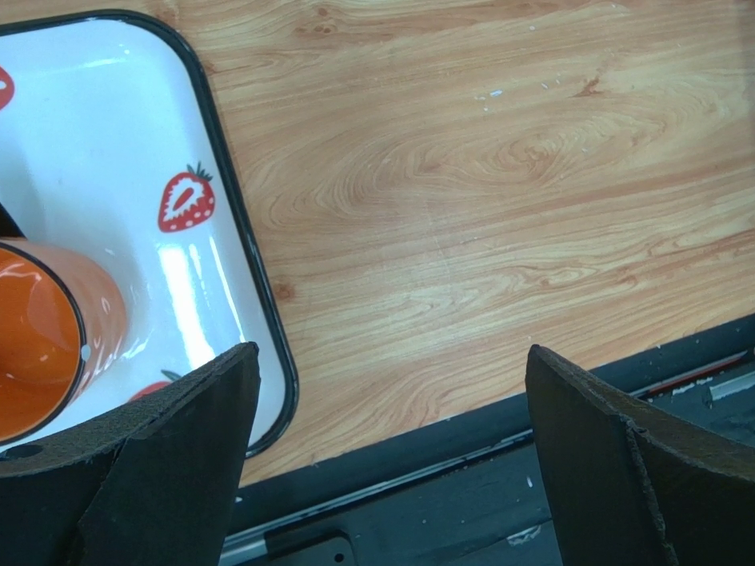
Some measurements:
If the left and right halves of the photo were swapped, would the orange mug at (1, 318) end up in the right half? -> Yes.
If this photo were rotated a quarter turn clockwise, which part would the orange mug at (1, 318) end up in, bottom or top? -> Top.
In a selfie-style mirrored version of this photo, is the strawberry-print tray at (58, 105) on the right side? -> Yes.
